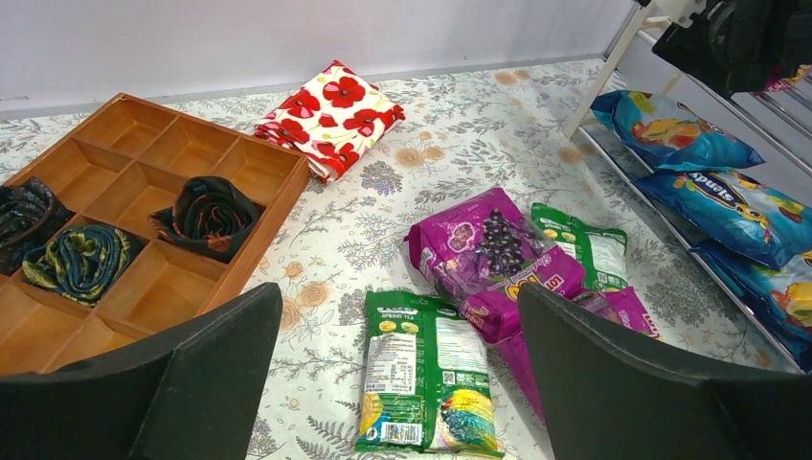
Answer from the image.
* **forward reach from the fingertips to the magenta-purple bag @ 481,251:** 19.5 cm
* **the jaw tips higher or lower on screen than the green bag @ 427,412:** higher
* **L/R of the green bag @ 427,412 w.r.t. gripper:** right
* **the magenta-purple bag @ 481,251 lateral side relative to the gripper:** right
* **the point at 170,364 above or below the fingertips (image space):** below
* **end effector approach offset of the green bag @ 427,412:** 3.4 cm
